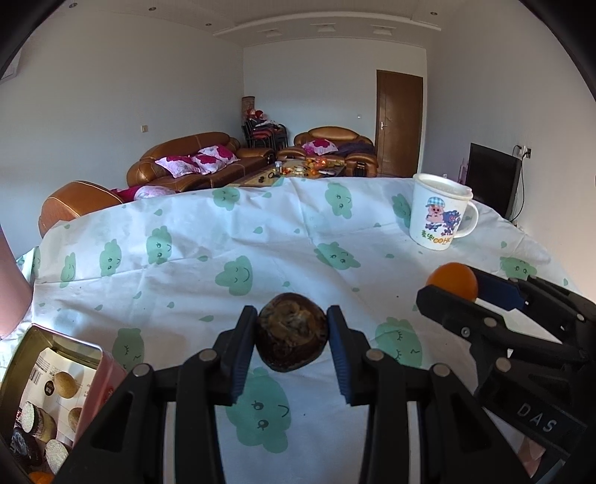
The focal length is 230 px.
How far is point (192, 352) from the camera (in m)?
0.165
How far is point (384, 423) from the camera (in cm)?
4.6
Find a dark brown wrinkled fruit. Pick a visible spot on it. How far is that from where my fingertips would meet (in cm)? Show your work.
Where the fingertips would meet: at (291, 314), depth ≈ 13.1 cm
Dark brown wrinkled fruit: at (292, 337), depth ≈ 10.0 cm
Ahead = object depth − fingertip depth = 10.0 − 13.1 = -3.1 cm
Right of the fingertips ≈ 0.1 cm
Down from the fingertips ≈ 0.3 cm
Total distance = √(ahead² + right² + down²) = √((-3.1)² + 0.1² + 0.3²) = 3.1 cm
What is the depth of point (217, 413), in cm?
12.4
